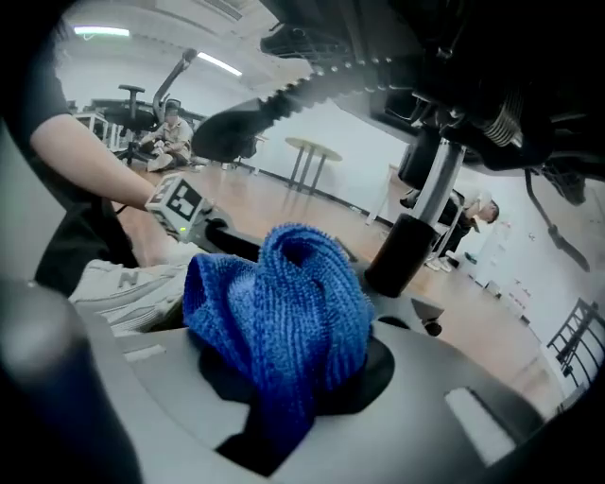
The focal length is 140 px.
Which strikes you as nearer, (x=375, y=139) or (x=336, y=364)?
(x=336, y=364)

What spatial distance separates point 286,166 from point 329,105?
1.553 m

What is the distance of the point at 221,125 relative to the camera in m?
0.078

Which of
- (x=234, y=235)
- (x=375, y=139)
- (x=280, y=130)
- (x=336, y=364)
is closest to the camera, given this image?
(x=336, y=364)

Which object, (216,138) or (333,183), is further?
(333,183)

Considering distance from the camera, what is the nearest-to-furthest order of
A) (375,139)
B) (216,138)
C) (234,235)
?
1. (216,138)
2. (234,235)
3. (375,139)

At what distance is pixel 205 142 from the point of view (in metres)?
0.085

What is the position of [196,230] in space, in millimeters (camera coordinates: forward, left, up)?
(236, 193, 12)

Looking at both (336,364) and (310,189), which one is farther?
(310,189)

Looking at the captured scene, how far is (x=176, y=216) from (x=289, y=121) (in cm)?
341.1

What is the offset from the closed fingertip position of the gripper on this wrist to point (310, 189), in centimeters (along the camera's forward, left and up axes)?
(255.7, -23.1, 96.1)

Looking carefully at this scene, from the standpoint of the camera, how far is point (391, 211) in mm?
2170

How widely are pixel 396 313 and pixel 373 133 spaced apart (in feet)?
9.924

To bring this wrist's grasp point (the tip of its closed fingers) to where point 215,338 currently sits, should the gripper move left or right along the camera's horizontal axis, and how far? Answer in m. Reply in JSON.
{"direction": "left", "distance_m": 0.032}

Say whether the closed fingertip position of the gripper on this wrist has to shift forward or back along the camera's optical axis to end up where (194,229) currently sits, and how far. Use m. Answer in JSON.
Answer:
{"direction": "forward", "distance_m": 0.124}

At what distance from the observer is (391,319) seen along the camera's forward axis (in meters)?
0.119

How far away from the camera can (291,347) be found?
0.166 feet

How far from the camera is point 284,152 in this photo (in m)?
2.748

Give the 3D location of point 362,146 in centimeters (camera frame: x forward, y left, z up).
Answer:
(220.6, -115.1, 164.1)

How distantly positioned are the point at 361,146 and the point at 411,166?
107.87 inches

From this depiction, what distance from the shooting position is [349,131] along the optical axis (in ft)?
7.301

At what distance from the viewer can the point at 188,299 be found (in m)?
0.064

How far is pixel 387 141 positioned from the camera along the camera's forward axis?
202.6 cm

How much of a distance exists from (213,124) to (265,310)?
0.398ft

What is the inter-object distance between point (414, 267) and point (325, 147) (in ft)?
7.419

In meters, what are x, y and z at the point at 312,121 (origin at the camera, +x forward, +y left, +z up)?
(2.411, -0.274, 2.319)

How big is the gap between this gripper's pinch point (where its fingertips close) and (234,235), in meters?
0.198
